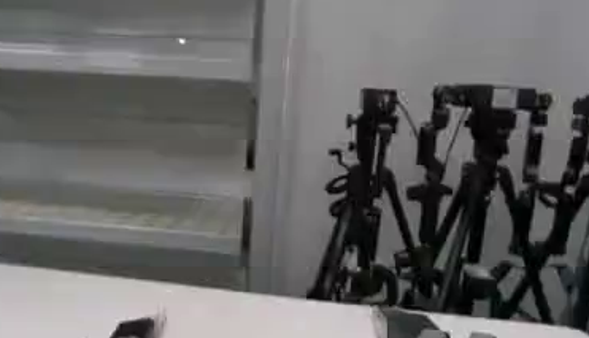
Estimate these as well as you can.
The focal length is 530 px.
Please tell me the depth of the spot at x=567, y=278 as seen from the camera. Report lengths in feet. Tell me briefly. Looks like 4.3 feet.
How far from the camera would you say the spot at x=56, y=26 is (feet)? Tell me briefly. Looks like 4.9 feet.
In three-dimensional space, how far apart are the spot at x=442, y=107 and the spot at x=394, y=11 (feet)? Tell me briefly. Roughly 1.7 feet in a straight line.
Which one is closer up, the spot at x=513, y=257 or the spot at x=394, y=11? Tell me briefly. The spot at x=513, y=257, I think.
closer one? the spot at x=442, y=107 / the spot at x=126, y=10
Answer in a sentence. It's the spot at x=442, y=107.
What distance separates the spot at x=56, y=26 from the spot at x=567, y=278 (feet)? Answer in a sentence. They're about 5.0 feet apart.
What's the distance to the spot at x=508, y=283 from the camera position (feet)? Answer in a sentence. The spot at x=508, y=283 sits about 4.5 feet away.
